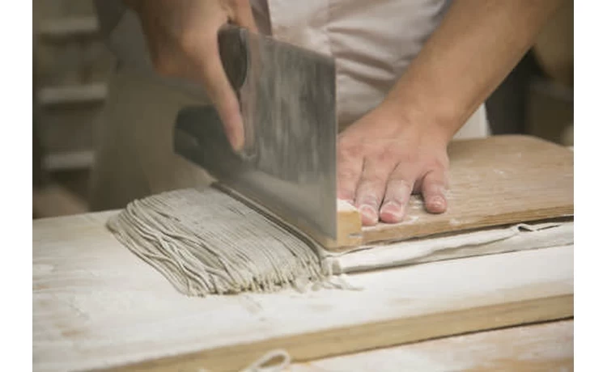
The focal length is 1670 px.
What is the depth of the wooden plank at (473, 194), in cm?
126.1
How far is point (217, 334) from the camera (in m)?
1.11
